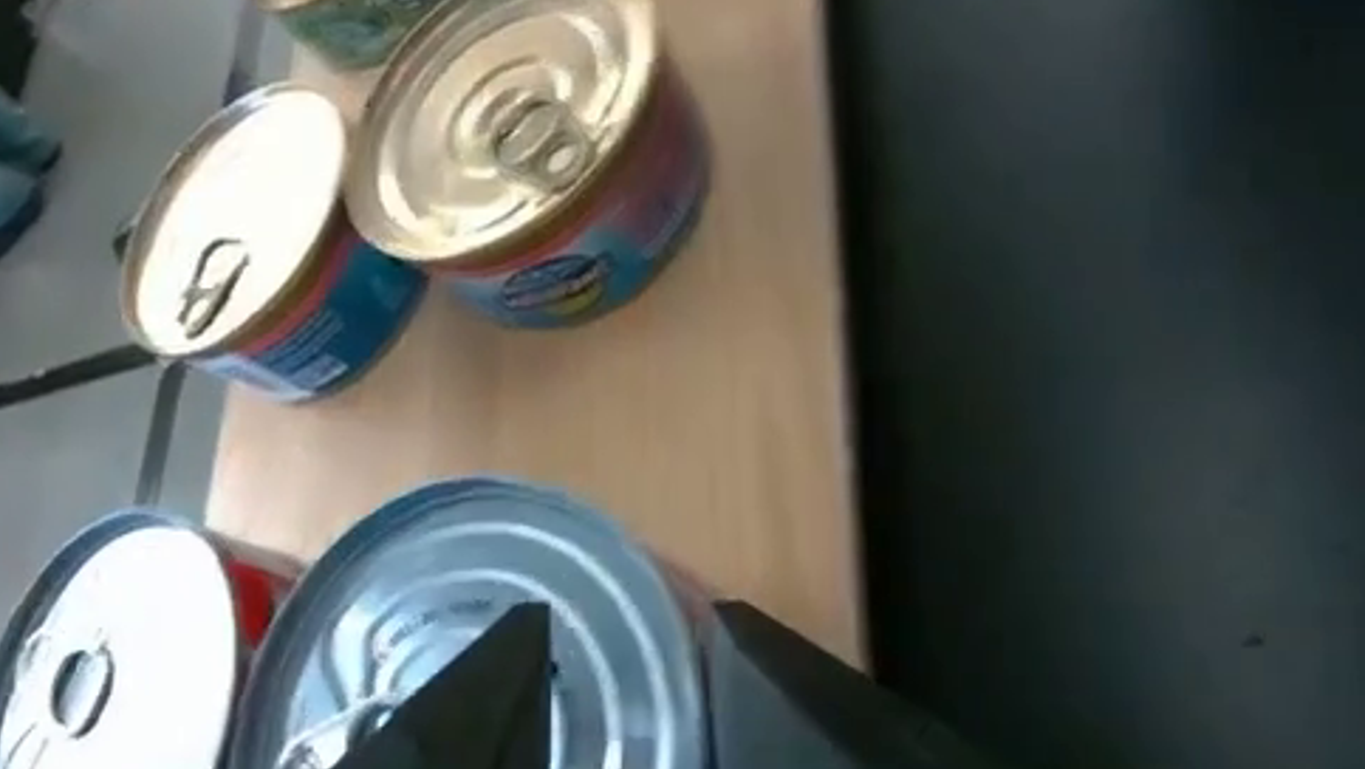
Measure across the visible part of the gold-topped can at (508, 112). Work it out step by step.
Actual size ≈ 8.3 cm
Edges: (402, 48), (690, 222)
Size in pixels = √((690 - 402)² + (222 - 48)²) = 336 px
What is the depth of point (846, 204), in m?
0.25
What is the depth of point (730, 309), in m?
0.21
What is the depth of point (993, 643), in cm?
19.7
